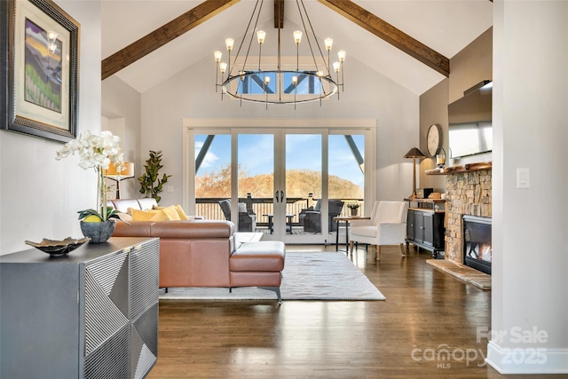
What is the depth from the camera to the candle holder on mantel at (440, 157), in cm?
604.5
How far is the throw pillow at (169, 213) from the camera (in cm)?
503.1
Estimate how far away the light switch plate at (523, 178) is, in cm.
222.7
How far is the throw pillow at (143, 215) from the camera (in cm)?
395.5
